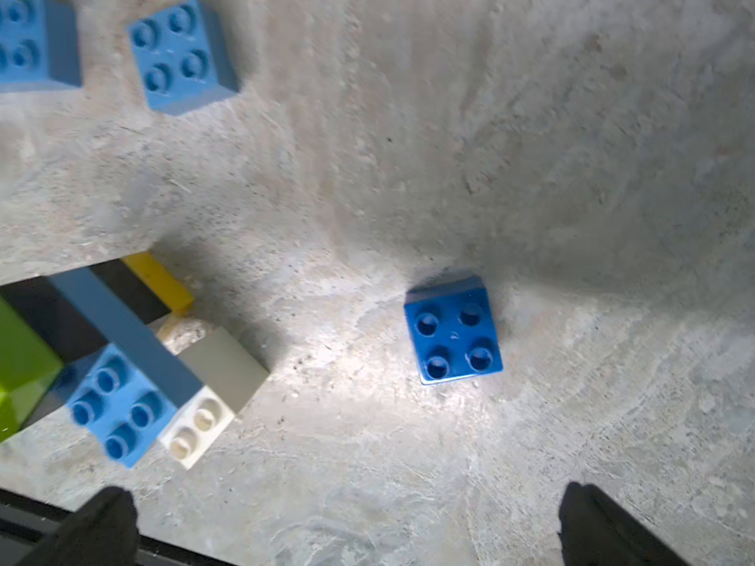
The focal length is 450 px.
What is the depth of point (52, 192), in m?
0.209
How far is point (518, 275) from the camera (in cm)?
18.4
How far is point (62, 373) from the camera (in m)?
0.144
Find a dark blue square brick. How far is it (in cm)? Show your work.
Pixel: (445, 311)
Opposite edges: (412, 340), (494, 322)
Size in pixels = sqrt((494 - 412)**2 + (340 - 322)**2) = 84 px
Actual size ~ 3.1 cm
Depth = focal length * actual size / size in pixels = 450 * 3.1 / 84 = 16.6 cm
